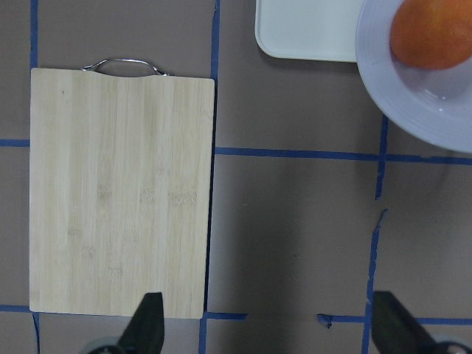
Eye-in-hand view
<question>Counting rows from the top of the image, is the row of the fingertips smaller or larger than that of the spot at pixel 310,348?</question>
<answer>smaller</answer>
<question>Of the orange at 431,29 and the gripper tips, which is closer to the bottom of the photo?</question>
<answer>the gripper tips</answer>
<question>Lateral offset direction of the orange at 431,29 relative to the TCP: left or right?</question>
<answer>right</answer>
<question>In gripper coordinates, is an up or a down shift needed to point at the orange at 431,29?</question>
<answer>up</answer>
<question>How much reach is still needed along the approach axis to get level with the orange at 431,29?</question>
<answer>17.5 cm</answer>
